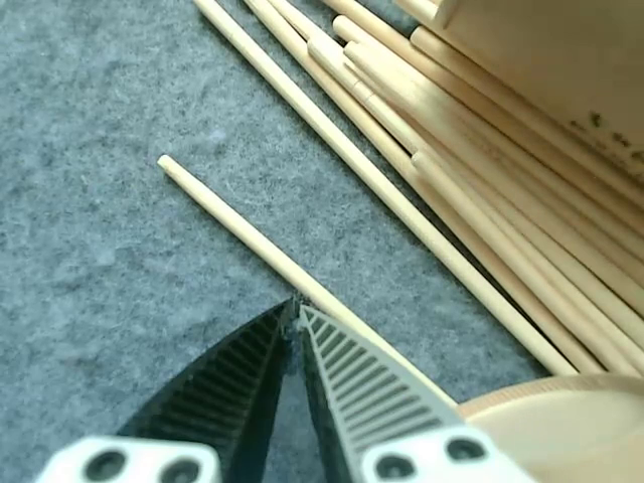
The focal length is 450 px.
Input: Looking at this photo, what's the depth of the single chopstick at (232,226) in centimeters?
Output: 13.6 cm
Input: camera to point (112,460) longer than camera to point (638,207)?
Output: no
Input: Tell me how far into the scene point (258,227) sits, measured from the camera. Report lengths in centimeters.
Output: 13.9 cm
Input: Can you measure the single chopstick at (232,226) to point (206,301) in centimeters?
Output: 2.4 cm
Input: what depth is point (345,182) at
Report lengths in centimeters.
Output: 13.9 cm
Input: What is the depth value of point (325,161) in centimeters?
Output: 14.0 cm
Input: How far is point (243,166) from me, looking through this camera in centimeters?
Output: 14.1 cm
